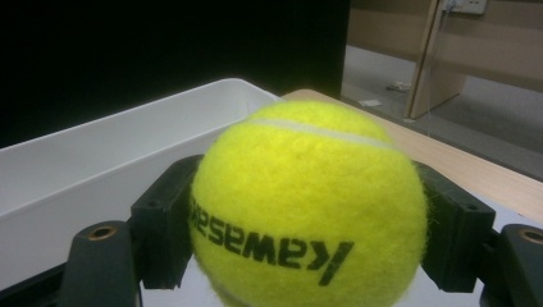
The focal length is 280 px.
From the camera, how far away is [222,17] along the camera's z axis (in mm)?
1063

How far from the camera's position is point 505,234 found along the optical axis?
0.204 feet

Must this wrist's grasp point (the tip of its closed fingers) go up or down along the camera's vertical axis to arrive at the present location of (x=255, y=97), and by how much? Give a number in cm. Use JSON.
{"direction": "up", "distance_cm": 6.7}

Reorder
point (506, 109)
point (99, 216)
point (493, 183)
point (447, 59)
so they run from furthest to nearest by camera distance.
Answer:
point (506, 109) > point (447, 59) > point (493, 183) > point (99, 216)

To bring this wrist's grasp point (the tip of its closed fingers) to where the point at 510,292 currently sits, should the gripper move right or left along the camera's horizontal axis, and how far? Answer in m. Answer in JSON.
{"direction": "right", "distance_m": 0.037}

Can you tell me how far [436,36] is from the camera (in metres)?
1.386

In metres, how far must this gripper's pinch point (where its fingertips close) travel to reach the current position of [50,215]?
0.178

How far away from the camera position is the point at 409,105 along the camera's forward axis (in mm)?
1643

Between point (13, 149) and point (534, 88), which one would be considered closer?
point (13, 149)

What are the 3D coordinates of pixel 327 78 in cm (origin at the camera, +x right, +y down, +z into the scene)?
(29.0, -38.5, 143.4)

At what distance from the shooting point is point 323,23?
1.277m

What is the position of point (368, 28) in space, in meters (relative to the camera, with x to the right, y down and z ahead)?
(0.582, -0.746, 1.658)

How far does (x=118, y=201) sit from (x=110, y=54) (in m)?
0.867

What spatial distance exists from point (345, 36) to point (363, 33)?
1.727ft

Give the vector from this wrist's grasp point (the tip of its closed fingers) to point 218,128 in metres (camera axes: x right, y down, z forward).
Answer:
(-0.053, -0.027, 0.122)

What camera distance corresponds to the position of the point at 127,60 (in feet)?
3.056

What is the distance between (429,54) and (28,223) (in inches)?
66.41

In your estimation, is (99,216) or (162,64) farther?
(162,64)

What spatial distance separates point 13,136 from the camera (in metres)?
0.849

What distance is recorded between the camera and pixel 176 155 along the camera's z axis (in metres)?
0.223

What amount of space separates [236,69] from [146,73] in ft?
1.242

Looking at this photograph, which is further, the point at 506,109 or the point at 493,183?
the point at 506,109

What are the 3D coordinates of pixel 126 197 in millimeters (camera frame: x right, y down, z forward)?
(-112, 34, 214)

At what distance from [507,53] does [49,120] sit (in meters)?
1.791

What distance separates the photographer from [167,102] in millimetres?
291

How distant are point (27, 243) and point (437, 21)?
166.4cm

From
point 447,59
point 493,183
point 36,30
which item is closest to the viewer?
point 493,183
